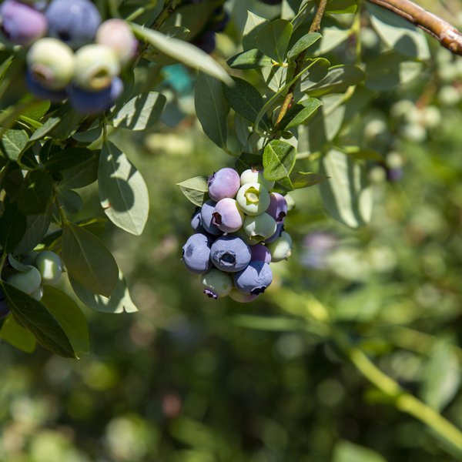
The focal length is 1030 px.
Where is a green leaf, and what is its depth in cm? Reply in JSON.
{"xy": [183, 52], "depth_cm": 28.5}
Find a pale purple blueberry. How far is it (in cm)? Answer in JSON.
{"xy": [230, 253], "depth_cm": 37.7}
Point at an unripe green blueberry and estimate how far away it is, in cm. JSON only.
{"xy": [51, 63], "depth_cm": 28.9}
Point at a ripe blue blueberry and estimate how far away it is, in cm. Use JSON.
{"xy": [95, 98], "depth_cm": 29.6}
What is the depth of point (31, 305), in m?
0.361
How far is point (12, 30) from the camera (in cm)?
29.8
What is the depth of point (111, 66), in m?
0.292
